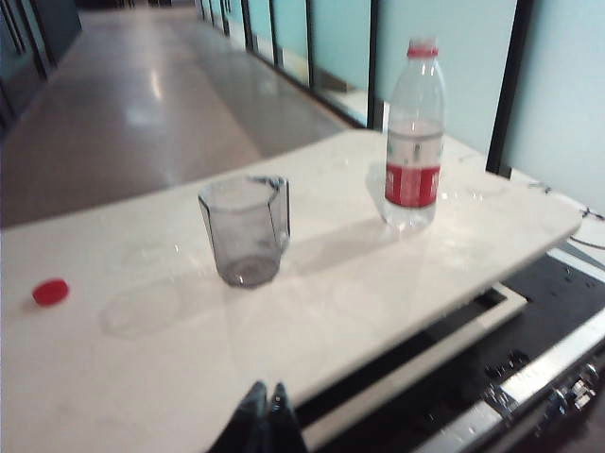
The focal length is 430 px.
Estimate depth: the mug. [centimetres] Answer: About 41.5 cm from the camera.
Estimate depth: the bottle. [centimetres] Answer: About 47.9 cm from the camera.
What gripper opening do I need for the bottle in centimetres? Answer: Close to 6.2 cm.
